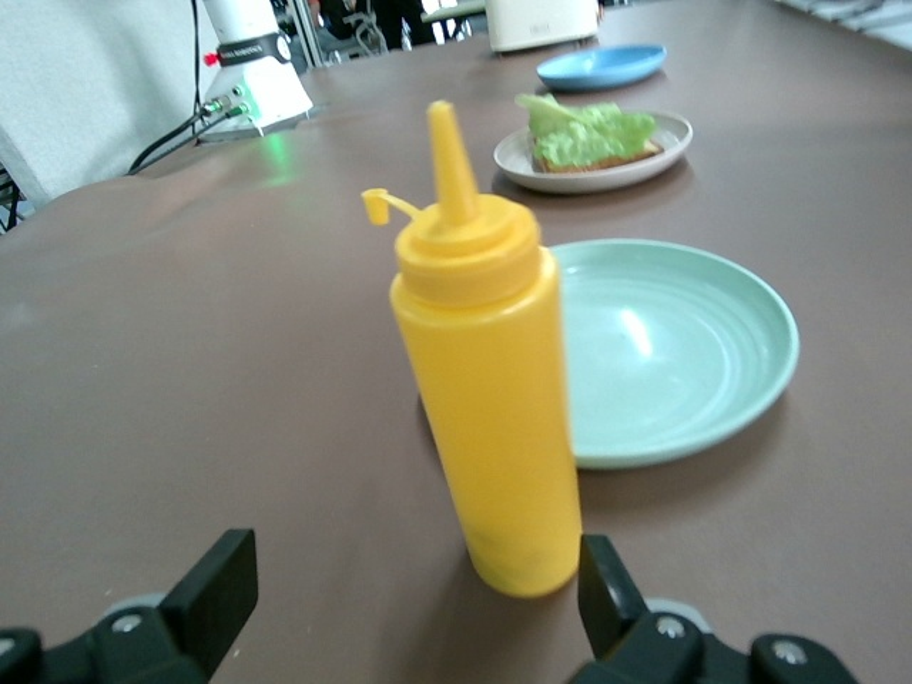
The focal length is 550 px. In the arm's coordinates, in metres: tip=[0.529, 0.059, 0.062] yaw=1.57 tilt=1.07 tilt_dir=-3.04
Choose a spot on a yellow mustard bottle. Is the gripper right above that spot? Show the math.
Yellow mustard bottle: pixel (473, 292)
Where the gripper would land: (467, 653)
Error right in the picture ≈ 0.030 m
Error up in the picture ≈ 0.018 m
Picture right, in the arm's axes = (cos(yaw), sin(yaw)) = (cos(1.57), sin(1.57)) = (0.001, 1.000)
Picture up, in the arm's axes = (-sin(yaw), cos(yaw)) = (-1.000, 0.001)
Move = error right * picture right + error up * picture up = 0.030 * (0.001, 1.000) + 0.018 * (-1.000, 0.001) = (-0.018, 0.030) m
Goal = tip + move = (0.529, 0.059) + (-0.018, 0.030) = (0.511, 0.089) m
Length of the move = sqrt((-0.018)^2 + 0.030^2) = 0.035 m
Lined up (within 0.02 m)? 0.035 >= 0.02, so no
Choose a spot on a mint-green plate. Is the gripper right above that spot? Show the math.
Mint-green plate: pixel (681, 342)
Where the gripper would land: (467, 653)
Error right in the picture ≈ 0.131 m
Error up in the picture ≈ 0.155 m
Picture right, in the arm's axes = (cos(yaw), sin(yaw)) = (cos(1.57), sin(1.57)) = (0.001, 1.000)
Picture up, in the arm's axes = (-sin(yaw), cos(yaw)) = (-1.000, 0.001)
Move = error right * picture right + error up * picture up = 0.131 * (0.001, 1.000) + 0.155 * (-1.000, 0.001) = (-0.155, 0.131) m
Goal = tip + move = (0.529, 0.059) + (-0.155, 0.131) = (0.374, 0.190) m
Length of the move = sqrt((-0.155)^2 + 0.131^2) = 0.203 m
Lined up (within 0.02 m)? 0.203 >= 0.02, so no
